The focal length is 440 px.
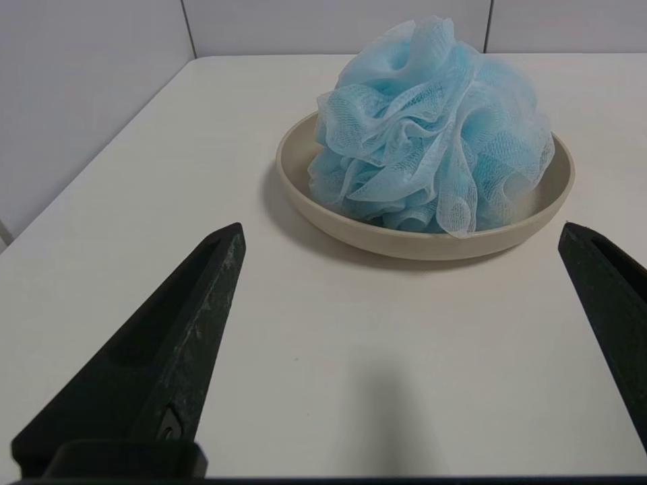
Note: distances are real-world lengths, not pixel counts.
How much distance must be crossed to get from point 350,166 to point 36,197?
24.4 centimetres

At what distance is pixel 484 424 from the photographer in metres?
0.191

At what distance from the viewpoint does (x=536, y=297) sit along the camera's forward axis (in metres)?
0.240

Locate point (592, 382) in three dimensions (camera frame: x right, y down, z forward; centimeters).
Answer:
(13.1, 6.9, 20.0)

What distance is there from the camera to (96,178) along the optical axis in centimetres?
37.2

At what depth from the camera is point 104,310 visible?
10.32 inches

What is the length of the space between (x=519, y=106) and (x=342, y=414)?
18.9cm

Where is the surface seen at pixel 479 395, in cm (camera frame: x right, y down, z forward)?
(7.5, 7.3, 20.2)

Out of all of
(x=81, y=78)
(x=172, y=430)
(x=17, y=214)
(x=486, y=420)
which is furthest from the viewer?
(x=81, y=78)

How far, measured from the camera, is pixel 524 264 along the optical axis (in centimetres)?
25.9

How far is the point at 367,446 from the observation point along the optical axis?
0.189 metres

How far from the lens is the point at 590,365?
8.14 inches

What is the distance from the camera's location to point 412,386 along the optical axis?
20.8cm

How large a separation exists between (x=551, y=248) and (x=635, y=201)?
10.2 cm

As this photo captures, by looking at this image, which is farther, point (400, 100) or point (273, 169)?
point (273, 169)

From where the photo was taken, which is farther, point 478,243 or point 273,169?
point 273,169

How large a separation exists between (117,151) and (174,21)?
0.779 feet

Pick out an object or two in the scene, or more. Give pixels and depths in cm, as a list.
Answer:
- plate (408, 241): 24.2 cm
- pouf (427, 127): 22.6 cm
